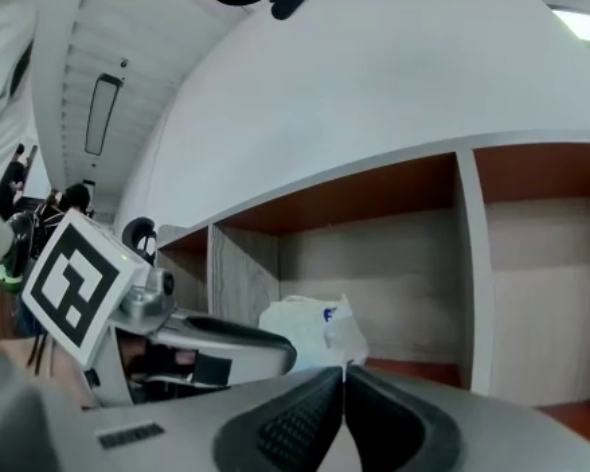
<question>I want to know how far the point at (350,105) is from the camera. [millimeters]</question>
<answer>Approximately 343 millimeters</answer>
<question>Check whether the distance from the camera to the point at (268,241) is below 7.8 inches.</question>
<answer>Nope</answer>
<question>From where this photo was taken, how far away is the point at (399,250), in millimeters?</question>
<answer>Approximately 244 millimeters</answer>
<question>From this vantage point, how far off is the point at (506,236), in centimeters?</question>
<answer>Approximately 15.8 centimeters</answer>
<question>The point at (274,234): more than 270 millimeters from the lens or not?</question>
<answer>Yep</answer>
